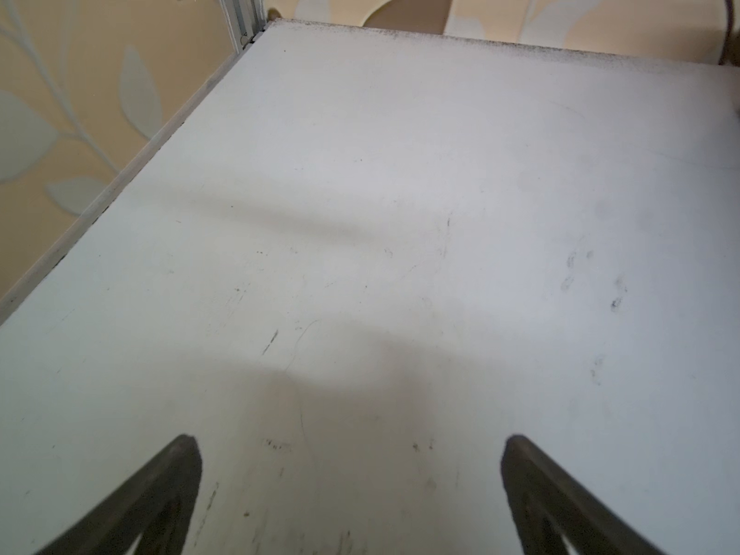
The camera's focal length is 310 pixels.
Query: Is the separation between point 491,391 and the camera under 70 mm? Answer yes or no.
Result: no
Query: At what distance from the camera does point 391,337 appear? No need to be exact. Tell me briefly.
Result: Somewhere near 158 mm.
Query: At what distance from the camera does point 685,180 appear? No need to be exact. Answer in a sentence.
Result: I'd estimate 222 mm.
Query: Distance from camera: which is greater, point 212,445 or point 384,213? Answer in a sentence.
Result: That would be point 384,213.
